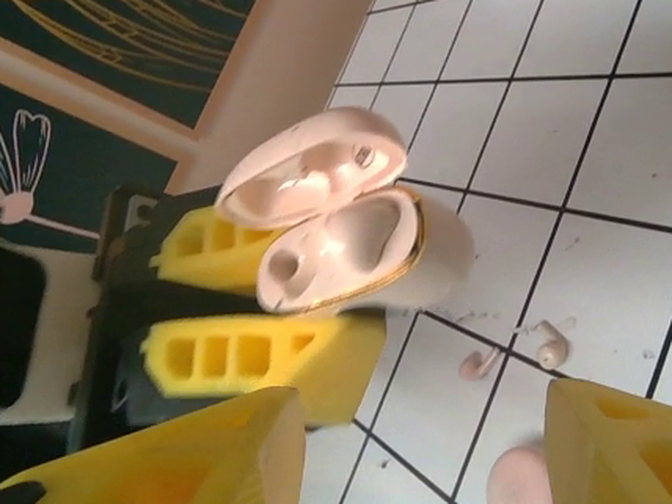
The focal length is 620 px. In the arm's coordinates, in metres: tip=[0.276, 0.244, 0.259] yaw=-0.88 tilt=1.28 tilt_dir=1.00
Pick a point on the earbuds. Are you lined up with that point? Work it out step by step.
Earbuds: at (550, 347)
Spot straight below the gripper: below the image
Offset right in the image ≈ -0.125 m
Offset up in the image ≈ 0.125 m
Image right, in the arm's axes = (cos(yaw), sin(yaw)) = (cos(-0.88), sin(-0.88)) = (0.637, -0.771)
Image up, in the arm's axes = (-sin(yaw), cos(yaw)) = (0.771, 0.637)
Move = offset right · image right + offset up · image up = -0.125 · (0.637, -0.771) + 0.125 · (0.771, 0.637) = (0.017, 0.176) m
Target = tip + move = (0.276, 0.244) + (0.017, 0.176) = (0.293, 0.420) m
Length of the move = √(0.017² + 0.176²) = 0.177 m
Lined up (within 0.02 m)? 0.177 ≥ 0.02, so no
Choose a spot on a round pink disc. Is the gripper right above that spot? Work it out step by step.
Round pink disc: at (522, 495)
Spot straight below the gripper: below the image
Offset right in the image ≈ -0.165 m
Offset up in the image ≈ 0.052 m
Image right, in the arm's axes = (cos(yaw), sin(yaw)) = (cos(-0.88), sin(-0.88)) = (0.637, -0.771)
Image up, in the arm's axes = (-sin(yaw), cos(yaw)) = (0.771, 0.637)
Move = offset right · image right + offset up · image up = -0.165 · (0.637, -0.771) + 0.052 · (0.771, 0.637) = (-0.065, 0.160) m
Target = tip + move = (0.276, 0.244) + (-0.065, 0.160) = (0.211, 0.404) m
Length of the move = √((-0.065)² + 0.160²) = 0.173 m
Lined up (within 0.02 m)? 0.173 ≥ 0.02, so no
